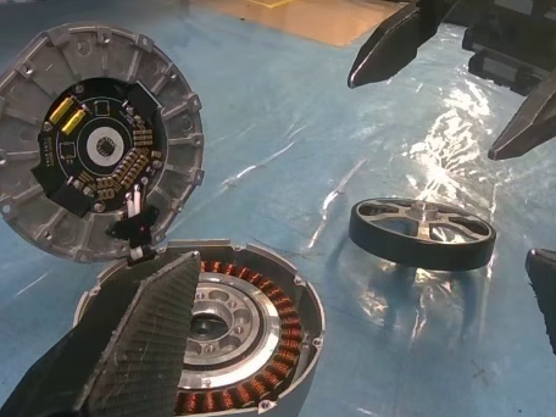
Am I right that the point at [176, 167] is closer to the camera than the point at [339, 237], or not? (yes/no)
yes

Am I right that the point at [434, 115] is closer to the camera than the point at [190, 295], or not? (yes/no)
no

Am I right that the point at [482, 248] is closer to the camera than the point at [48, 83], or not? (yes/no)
no

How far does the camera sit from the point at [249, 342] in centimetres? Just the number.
18.1

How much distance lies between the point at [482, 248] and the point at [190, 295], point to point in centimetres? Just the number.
19.4

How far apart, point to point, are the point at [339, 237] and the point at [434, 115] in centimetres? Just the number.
25.8

